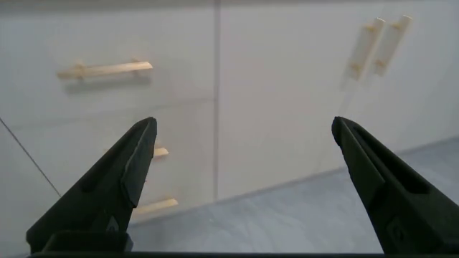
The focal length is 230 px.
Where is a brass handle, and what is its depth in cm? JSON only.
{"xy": [384, 54], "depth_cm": 63.5}
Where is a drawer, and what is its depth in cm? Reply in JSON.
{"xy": [61, 34], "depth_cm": 36.1}
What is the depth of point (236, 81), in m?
0.536
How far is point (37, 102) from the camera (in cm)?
41.8
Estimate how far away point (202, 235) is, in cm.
86.4
